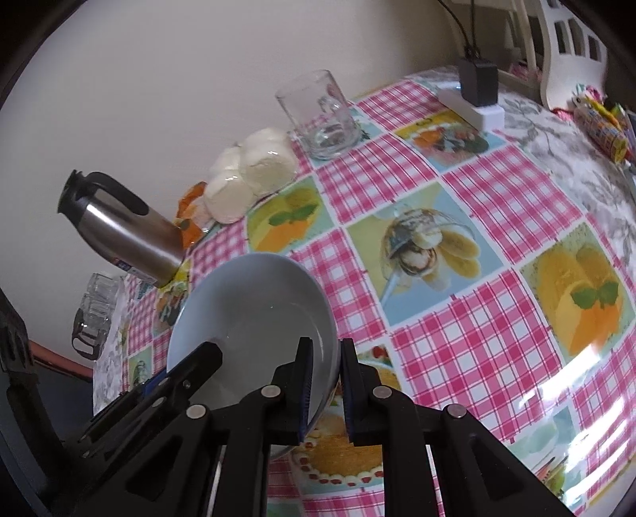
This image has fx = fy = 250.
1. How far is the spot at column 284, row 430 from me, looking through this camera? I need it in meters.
Roughly 0.062m.
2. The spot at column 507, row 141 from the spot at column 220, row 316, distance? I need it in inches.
Roughly 14.1in.
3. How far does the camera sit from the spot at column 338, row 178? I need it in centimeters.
Roughly 28.7cm.
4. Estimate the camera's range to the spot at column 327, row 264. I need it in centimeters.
Roughly 24.5cm.
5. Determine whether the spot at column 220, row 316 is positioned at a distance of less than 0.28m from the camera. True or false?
True.
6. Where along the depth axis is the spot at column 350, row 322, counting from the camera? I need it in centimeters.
Roughly 20.9cm.
